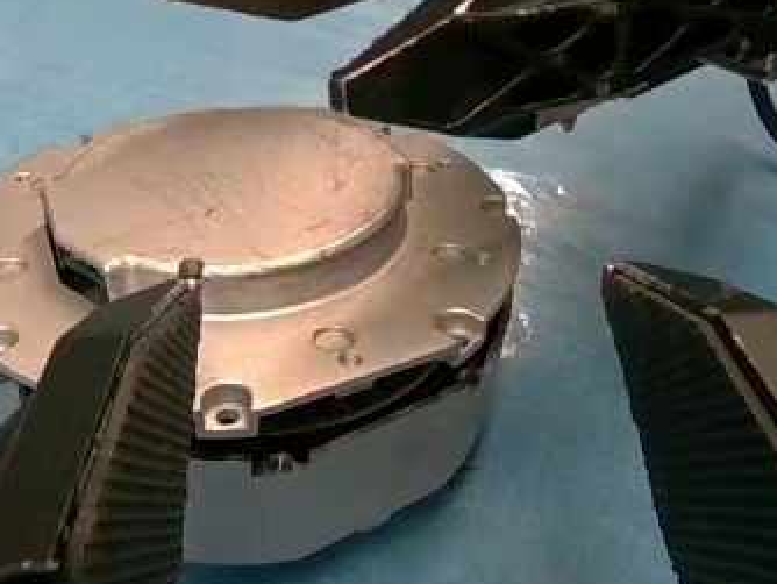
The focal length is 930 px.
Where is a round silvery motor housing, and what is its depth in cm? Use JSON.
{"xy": [354, 243], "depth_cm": 13.4}
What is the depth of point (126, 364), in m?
0.08
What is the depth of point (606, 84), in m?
0.14
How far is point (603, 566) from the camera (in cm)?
14.4
